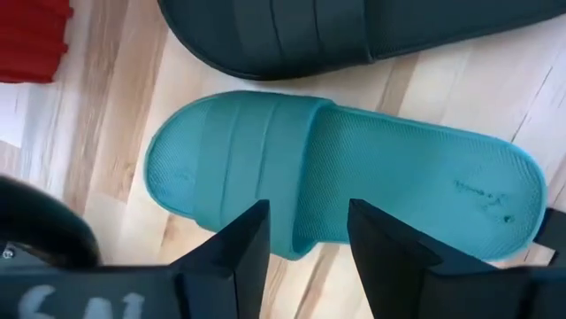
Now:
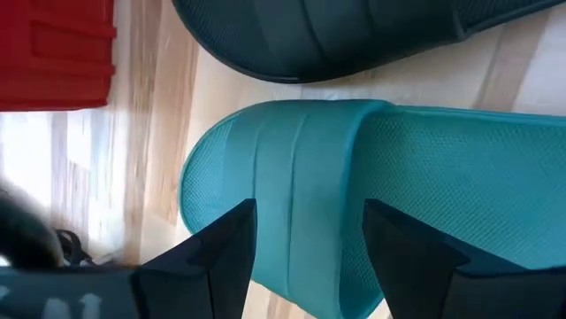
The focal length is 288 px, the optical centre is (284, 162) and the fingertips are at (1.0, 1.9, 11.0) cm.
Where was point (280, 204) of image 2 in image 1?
[251, 176]
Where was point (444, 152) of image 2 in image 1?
[366, 144]
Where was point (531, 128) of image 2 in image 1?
[417, 129]
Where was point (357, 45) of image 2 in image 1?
[308, 58]
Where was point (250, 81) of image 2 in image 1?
[215, 75]
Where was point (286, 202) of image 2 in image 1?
[256, 175]
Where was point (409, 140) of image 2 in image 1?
[343, 132]
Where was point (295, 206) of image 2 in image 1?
[263, 178]
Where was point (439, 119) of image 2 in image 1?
[364, 118]
